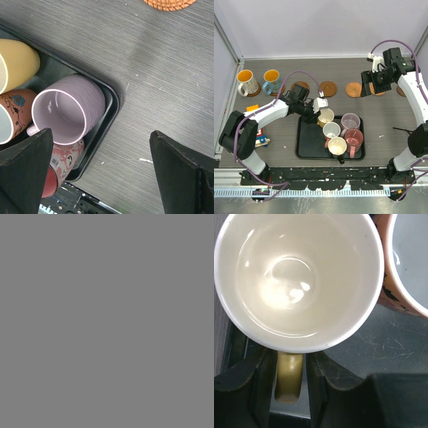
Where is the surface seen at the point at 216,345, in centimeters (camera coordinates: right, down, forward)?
(-10.1, 2.3, 18.9)

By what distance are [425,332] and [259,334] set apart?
0.188 m

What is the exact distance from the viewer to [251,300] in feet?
0.334

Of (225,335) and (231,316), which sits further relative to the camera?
(225,335)

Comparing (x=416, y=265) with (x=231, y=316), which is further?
(x=416, y=265)

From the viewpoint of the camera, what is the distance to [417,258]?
0.191 meters

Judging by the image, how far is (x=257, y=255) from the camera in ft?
0.344

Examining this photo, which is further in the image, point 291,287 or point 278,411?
point 278,411

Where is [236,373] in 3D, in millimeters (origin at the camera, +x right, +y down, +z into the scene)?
(-34, 21, 81)

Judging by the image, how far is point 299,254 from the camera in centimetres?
11.4

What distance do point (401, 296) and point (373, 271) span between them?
0.020 m

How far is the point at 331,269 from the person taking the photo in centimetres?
11.3

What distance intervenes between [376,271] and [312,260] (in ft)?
0.113

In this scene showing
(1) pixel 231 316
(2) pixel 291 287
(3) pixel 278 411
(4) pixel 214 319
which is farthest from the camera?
(3) pixel 278 411

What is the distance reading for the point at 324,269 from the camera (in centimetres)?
11.4

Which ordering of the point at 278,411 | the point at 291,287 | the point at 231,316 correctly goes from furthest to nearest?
1. the point at 278,411
2. the point at 291,287
3. the point at 231,316

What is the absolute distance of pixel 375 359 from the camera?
221mm

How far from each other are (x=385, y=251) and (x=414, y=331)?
0.145 m

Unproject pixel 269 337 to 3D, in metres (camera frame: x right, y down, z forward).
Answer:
(-0.025, 0.008, 0.099)

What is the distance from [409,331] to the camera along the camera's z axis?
0.738 feet

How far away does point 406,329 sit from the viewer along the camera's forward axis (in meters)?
0.224

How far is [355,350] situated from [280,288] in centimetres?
12.6

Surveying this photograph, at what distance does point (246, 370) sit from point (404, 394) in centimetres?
6.8
